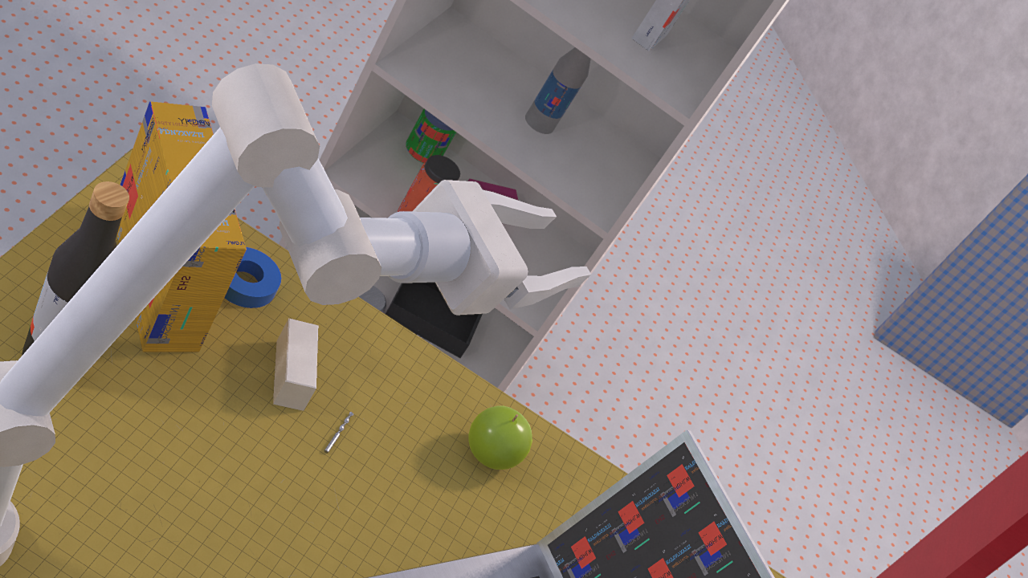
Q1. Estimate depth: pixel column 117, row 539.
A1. It's 1.21m away.

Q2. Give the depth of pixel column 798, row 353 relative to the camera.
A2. I'd estimate 3.41m.

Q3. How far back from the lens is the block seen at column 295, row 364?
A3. It's 1.38m away.

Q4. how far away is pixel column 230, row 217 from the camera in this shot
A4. Somewhere near 1.31m.

